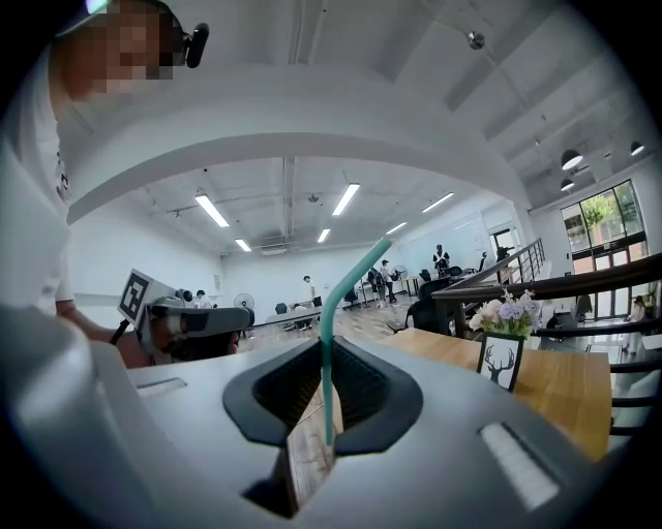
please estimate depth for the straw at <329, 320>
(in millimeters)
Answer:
95 mm
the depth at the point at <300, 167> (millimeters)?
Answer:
2787 mm
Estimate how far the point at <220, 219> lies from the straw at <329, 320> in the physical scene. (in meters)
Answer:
3.526 m
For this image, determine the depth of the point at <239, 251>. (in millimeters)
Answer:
5287 mm
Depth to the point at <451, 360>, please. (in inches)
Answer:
21.9 in
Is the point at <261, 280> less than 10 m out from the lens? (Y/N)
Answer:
Y
